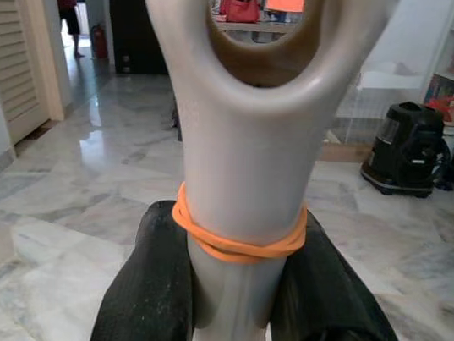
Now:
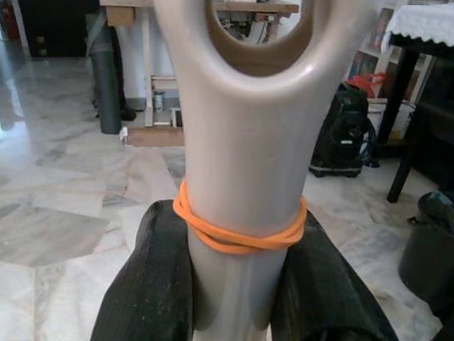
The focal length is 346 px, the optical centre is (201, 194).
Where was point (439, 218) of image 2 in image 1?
out of view
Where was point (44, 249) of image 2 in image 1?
[131, 232]
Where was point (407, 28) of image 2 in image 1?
out of view
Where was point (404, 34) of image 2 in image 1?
out of view
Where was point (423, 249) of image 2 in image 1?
out of view
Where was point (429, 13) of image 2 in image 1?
out of view
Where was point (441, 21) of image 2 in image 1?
out of view
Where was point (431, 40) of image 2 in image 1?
out of view
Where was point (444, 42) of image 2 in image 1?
out of view
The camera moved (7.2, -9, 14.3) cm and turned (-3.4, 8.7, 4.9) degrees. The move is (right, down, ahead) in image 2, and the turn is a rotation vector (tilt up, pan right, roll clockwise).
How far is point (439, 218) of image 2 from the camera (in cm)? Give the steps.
Match in image 1: out of view, so can't triangulate
Estimated depth ≈ 103.2 cm
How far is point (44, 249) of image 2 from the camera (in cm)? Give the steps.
Match in image 1: (131, 232)
Lens distortion: small
Corrected for the turn = (131, 232) rotated by (3.4, -8.7, -4.9) degrees = (78, 221)
Disparity in x = 78 − 44 = 34 px
Pixels from centre = 78 − 201 = -123 px
Depth = (focal length × move right − pixels from centre × move ahead) ÷ disparity = (346 × 7.2 − (-123) × 14.3) ÷ 34 = (2491.2 − (-1758.9)) ÷ 34 = 4250.1 ÷ 34 = 125.0 cm
